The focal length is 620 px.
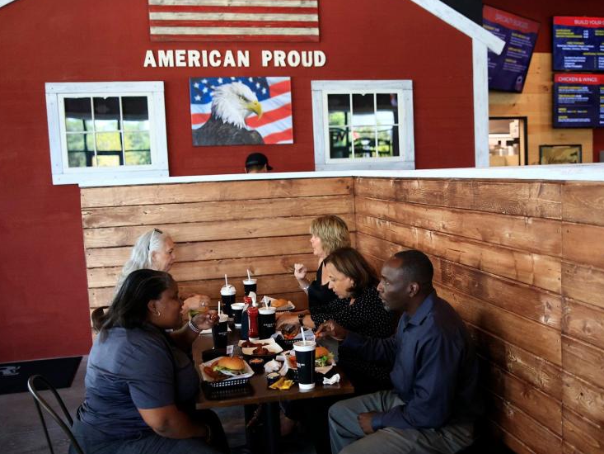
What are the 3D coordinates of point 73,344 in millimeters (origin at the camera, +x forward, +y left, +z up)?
(6690, 2411, -1244)

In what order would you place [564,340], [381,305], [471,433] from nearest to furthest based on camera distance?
[564,340], [471,433], [381,305]

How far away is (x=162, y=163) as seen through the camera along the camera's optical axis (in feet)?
21.8

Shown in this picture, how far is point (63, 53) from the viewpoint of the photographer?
21.2 ft

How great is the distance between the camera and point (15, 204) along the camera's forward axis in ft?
21.3

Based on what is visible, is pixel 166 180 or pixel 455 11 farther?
pixel 455 11

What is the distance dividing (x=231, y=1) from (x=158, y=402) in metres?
5.22

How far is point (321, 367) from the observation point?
2.98 m

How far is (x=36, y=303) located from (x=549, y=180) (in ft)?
18.7

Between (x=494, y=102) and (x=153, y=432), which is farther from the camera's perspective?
(x=494, y=102)

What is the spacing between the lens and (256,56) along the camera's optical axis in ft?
22.3

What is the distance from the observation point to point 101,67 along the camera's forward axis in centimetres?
654

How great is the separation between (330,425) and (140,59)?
186 inches

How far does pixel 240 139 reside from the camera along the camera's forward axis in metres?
6.78

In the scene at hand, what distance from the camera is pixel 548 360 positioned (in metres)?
2.43

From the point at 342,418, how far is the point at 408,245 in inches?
51.0

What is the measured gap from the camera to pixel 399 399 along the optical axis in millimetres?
3192

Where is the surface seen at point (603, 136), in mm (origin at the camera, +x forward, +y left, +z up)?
(9489, -4752, 1423)

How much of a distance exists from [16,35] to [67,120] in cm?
96

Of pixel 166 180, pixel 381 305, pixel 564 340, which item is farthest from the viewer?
pixel 166 180

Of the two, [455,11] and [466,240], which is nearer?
[466,240]

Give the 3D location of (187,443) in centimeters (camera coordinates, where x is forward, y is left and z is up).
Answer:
(272, 50, -94)

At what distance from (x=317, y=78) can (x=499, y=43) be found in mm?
2220
